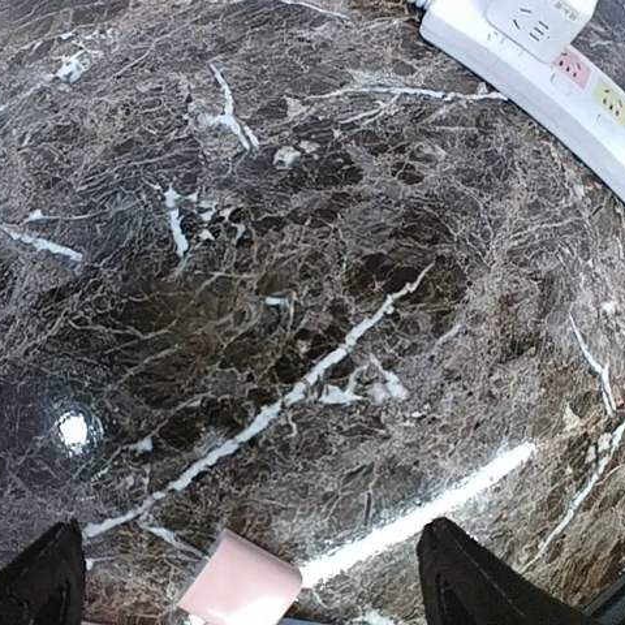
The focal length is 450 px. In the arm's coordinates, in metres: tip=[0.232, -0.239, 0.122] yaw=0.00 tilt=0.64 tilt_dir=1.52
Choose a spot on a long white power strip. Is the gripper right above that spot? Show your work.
Long white power strip: at (572, 98)
Where the gripper would land: (248, 480)
Offset right in the picture ≈ 0.219 m
Offset up in the picture ≈ 0.216 m
Picture right, in the arm's axes = (cos(yaw), sin(yaw)) = (cos(0.00), sin(0.00)) = (1.000, 0.000)
Picture up, in the arm's axes = (-sin(yaw), cos(yaw)) = (0.000, 1.000)
Move = offset right * picture right + offset up * picture up = 0.219 * (1.000, 0.000) + 0.216 * (0.000, 1.000) = (0.219, 0.216) m
New position = tip + move = (0.232, -0.239) + (0.219, 0.216) = (0.451, -0.023) m
Length of the move = sqrt(0.219^2 + 0.216^2) = 0.308 m
Lined up (within 0.02 m)? 0.308 >= 0.02, so no
